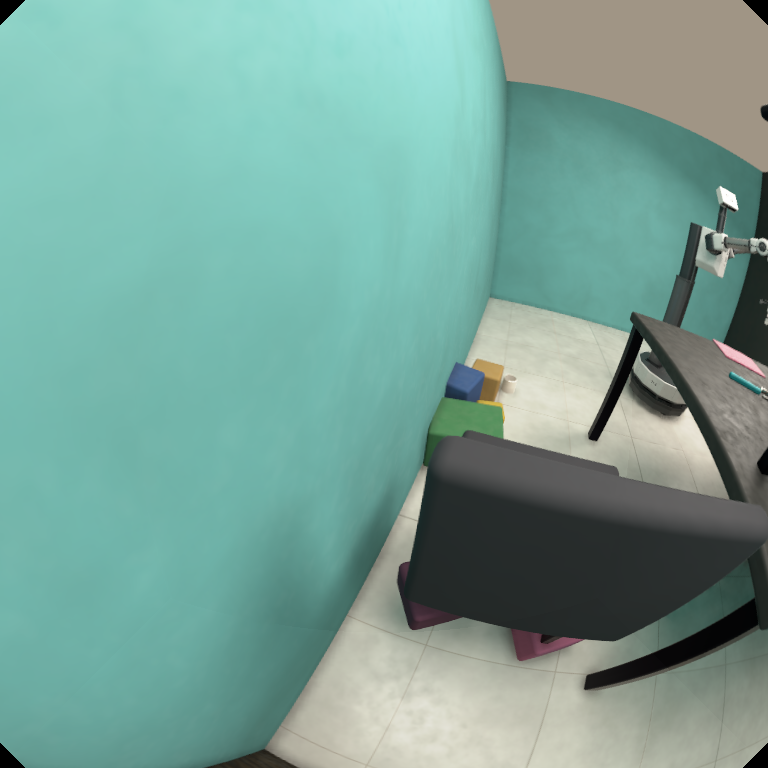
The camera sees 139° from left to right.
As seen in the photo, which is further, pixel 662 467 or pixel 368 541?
pixel 662 467

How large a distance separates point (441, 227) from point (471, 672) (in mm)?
1297

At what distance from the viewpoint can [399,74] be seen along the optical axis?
1.089 feet

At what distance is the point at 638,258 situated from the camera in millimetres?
2384

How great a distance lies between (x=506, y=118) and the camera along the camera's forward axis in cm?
221.8

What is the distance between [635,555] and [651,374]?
6.876 ft

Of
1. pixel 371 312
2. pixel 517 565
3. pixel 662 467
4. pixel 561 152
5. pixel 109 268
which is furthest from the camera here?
pixel 561 152

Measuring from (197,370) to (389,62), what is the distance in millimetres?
497

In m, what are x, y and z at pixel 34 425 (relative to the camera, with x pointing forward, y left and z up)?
(0.094, 0.188, -0.022)

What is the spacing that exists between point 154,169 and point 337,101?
235 millimetres

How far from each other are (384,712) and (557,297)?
3651mm

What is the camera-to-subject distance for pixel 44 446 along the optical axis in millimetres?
100

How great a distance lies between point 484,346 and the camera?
7.722 ft

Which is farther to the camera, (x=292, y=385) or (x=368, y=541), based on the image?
(x=368, y=541)

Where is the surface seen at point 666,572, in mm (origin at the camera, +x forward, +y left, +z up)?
(223, -341, -228)

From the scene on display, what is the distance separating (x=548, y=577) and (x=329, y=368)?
1.277ft

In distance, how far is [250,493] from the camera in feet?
0.985

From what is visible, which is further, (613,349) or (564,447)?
(613,349)

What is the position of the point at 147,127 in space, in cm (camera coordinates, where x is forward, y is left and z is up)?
(10.5, 14.0, 15.2)

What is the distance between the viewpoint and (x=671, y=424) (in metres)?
1.551

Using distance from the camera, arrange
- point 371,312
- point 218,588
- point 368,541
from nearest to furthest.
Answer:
point 218,588 < point 371,312 < point 368,541

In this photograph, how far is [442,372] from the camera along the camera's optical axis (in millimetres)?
1283

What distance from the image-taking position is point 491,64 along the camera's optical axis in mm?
1053
